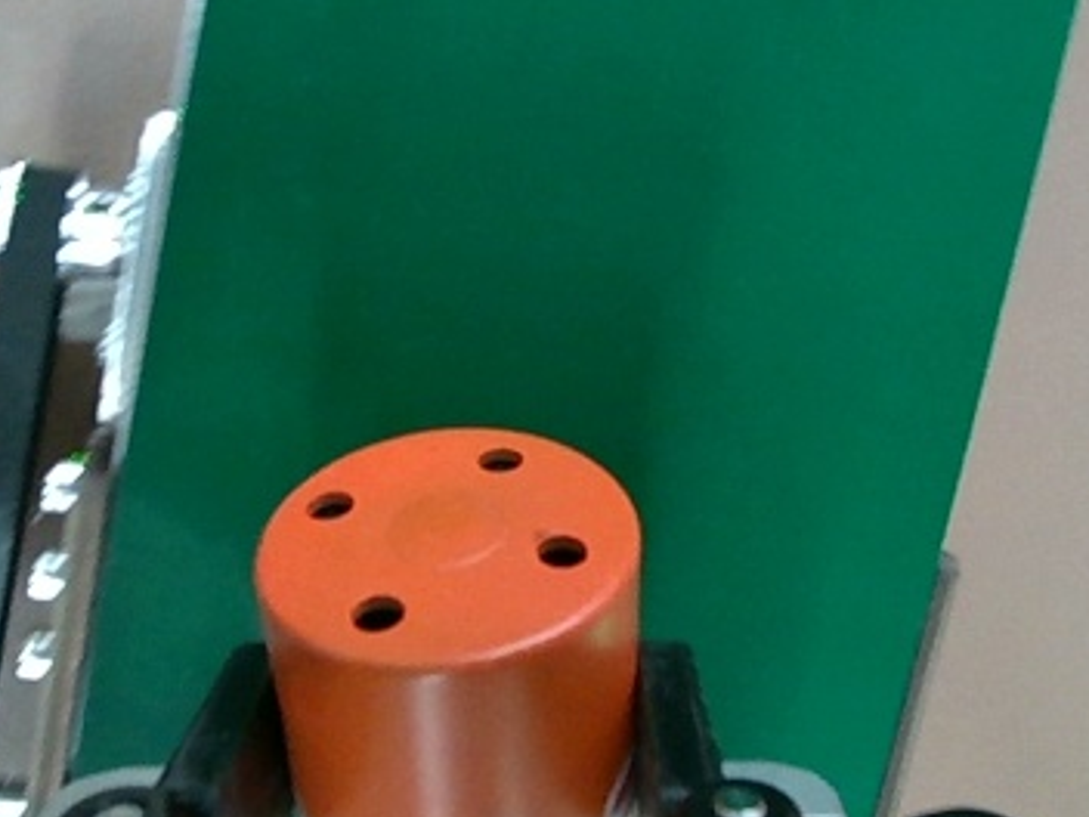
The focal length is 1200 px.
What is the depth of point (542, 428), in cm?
20.0
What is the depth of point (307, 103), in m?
0.182
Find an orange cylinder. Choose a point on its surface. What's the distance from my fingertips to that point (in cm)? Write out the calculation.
Where the fingertips would meet: pixel (463, 708), depth ≈ 16.4 cm
Orange cylinder: pixel (450, 574), depth ≈ 13.4 cm
Ahead = object depth - fingertip depth = 13.4 - 16.4 = -3.0 cm
Right of the fingertips ≈ 0.0 cm
Down from the fingertips ≈ -2.7 cm
Straight-line distance = √(ahead² + right² + down²) = √((-3.0)² + 0.0² + (-2.7)²) = 4.0 cm
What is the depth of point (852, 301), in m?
0.210
